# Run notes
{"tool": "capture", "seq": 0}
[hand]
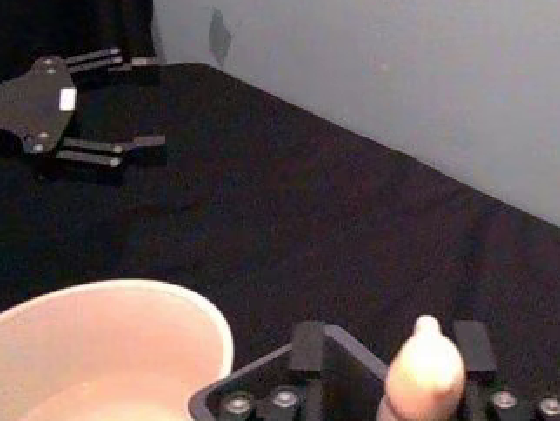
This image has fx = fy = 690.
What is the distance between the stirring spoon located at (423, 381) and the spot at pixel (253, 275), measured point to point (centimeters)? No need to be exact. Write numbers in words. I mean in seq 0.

thirty-four centimetres

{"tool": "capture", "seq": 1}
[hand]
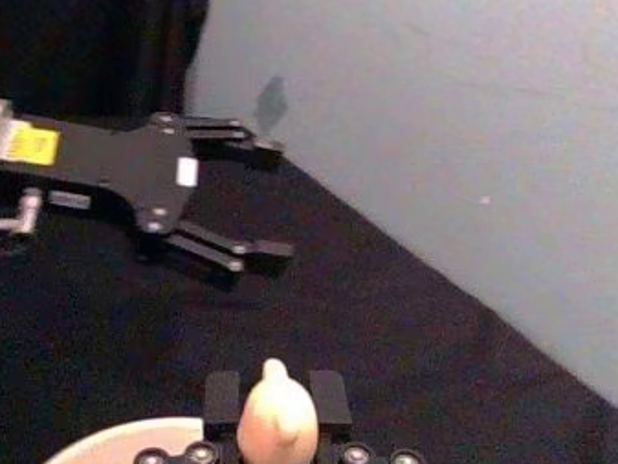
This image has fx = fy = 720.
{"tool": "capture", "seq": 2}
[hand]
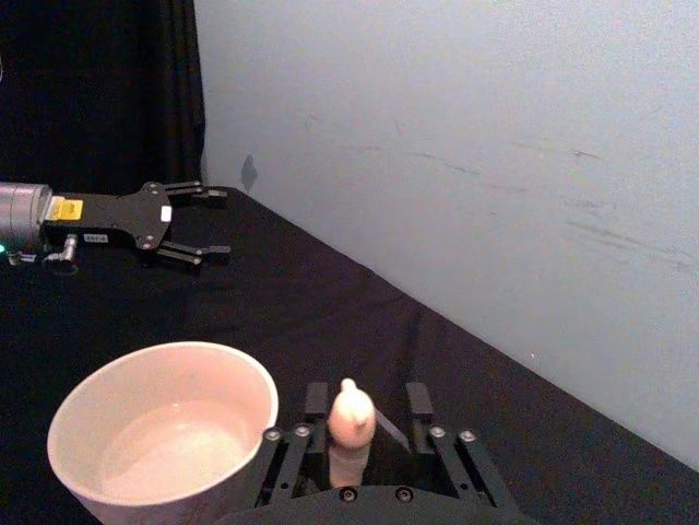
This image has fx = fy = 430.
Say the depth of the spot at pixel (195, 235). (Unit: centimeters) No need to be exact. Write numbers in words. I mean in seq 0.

fifty-three centimetres

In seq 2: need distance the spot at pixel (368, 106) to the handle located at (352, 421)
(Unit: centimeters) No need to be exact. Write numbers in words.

forty-nine centimetres

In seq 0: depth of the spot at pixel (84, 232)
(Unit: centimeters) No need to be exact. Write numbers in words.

fifty-five centimetres

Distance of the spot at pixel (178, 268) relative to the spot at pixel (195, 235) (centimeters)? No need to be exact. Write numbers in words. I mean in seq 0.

four centimetres

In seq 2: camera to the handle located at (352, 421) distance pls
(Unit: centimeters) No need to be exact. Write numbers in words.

fourteen centimetres

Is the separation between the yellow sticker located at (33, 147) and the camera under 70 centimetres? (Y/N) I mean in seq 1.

Y

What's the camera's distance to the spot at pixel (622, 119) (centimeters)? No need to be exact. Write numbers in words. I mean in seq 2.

thirty-four centimetres

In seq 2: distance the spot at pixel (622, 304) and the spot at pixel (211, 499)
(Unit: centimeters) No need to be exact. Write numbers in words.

thirty-five centimetres

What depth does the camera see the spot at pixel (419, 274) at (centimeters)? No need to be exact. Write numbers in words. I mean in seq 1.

sixty-one centimetres

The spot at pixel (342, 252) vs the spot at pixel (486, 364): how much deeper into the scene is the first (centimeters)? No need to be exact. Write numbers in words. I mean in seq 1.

eleven centimetres

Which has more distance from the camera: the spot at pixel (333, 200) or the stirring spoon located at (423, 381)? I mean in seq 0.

the spot at pixel (333, 200)

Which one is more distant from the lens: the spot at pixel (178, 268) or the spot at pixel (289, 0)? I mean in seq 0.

the spot at pixel (289, 0)

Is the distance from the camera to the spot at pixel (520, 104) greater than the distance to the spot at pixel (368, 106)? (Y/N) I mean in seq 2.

N

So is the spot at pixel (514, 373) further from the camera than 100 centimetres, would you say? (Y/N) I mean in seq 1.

N

